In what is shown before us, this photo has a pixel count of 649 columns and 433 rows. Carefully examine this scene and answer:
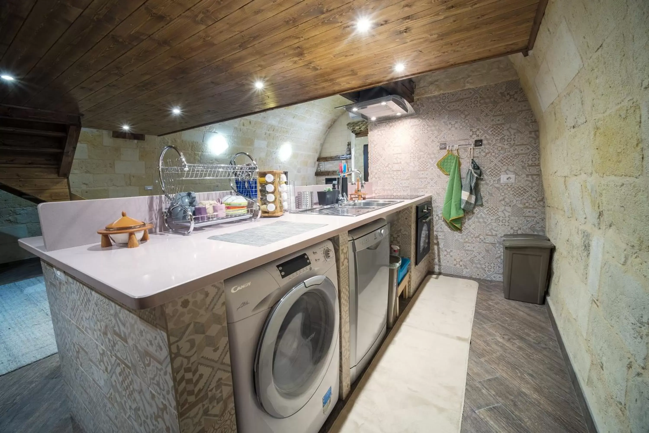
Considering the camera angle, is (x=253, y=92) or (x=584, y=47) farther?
(x=253, y=92)

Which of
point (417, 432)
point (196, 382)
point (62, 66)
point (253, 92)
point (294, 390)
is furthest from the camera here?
point (253, 92)

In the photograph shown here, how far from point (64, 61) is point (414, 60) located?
2.83 m

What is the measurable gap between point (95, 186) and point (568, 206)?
551 cm

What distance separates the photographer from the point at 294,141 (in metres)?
6.20

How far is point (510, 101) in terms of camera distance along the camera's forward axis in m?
2.64

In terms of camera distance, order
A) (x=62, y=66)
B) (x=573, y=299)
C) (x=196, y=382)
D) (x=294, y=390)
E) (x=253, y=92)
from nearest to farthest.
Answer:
(x=196, y=382) → (x=294, y=390) → (x=573, y=299) → (x=62, y=66) → (x=253, y=92)

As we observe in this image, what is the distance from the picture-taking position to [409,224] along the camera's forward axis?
2379 mm

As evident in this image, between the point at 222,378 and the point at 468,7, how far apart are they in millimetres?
2153

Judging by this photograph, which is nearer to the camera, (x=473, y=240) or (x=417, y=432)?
(x=417, y=432)

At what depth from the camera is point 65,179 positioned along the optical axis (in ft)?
11.8

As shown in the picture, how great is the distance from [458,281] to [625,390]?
6.92 ft

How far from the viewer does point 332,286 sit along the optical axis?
1146 millimetres

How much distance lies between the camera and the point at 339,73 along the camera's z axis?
7.88 ft

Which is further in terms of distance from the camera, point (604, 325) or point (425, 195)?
point (425, 195)

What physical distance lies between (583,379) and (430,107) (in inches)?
109

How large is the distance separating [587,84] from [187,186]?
211 inches

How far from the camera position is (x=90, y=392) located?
1057 millimetres

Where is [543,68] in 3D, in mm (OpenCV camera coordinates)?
(1505, -1016, 1740)

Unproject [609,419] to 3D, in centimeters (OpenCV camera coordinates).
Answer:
(114, 81, 101)

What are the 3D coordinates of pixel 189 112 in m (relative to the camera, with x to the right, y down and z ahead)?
(-1.87, -1.44, 3.50)

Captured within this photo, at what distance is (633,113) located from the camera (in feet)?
2.75

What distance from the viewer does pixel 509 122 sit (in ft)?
8.75
